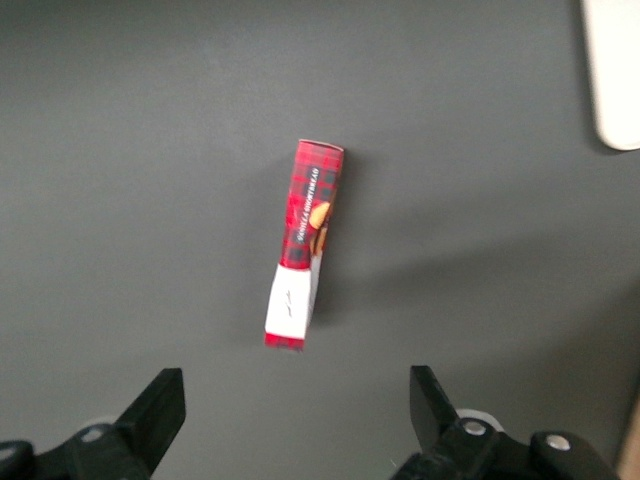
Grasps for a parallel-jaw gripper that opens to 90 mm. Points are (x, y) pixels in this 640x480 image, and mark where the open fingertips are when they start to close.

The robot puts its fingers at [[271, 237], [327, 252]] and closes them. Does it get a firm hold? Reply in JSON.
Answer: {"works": true}

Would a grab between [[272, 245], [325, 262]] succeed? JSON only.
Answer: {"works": true}

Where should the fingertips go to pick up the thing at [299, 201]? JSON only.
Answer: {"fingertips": [[274, 241], [324, 251]]}

